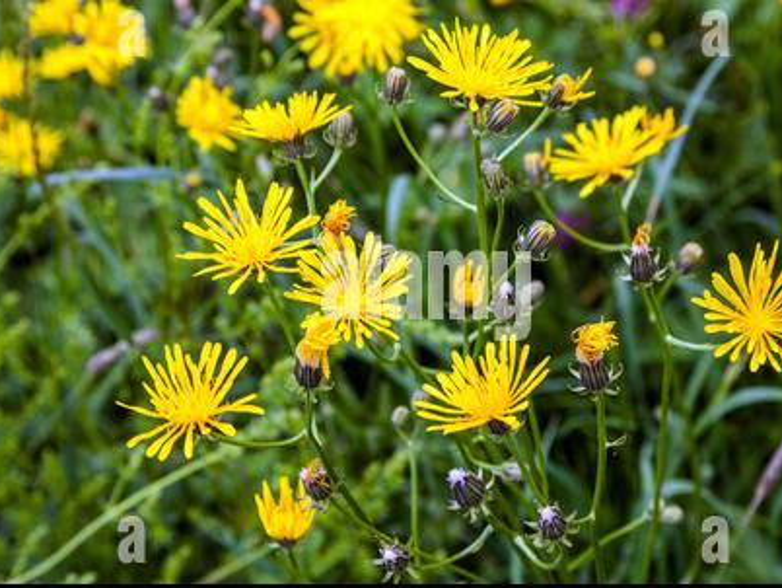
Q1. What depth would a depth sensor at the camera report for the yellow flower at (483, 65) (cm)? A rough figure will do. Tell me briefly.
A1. Around 44 centimetres.

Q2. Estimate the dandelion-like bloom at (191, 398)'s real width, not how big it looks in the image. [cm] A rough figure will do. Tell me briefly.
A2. Close to 3 centimetres.

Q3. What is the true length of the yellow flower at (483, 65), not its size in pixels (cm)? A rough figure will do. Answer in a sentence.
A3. It comes to about 3 centimetres.

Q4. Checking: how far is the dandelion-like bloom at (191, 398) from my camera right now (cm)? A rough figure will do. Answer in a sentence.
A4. The camera is 42 centimetres from the dandelion-like bloom at (191, 398).

